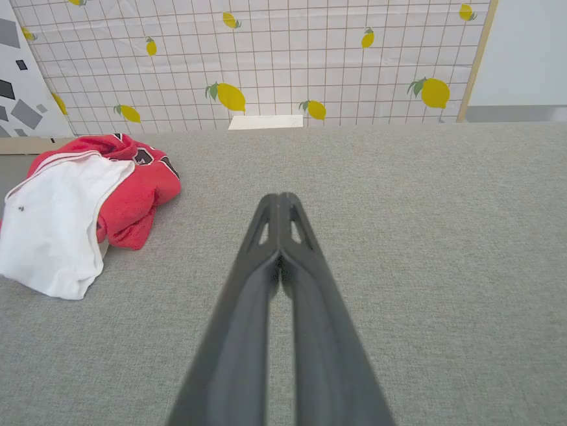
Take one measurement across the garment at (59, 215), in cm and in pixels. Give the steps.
Real span ≈ 12.2 cm
Opposite edges: (35, 290), (80, 152)
Span in the image = √((80 - 35)² + (290 - 152)²) = 145 px
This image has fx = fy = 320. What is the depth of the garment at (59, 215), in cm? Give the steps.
Depth = focal length × real span / span in the image = 320 × 12.2 / 145 = 26.9 cm
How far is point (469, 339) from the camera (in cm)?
19.7
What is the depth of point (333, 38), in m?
0.823
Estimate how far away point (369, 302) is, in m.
0.221
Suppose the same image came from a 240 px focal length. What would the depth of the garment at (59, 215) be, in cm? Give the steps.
Depth = focal length × real span / span in the image = 240 × 12.2 / 145 = 20.2 cm
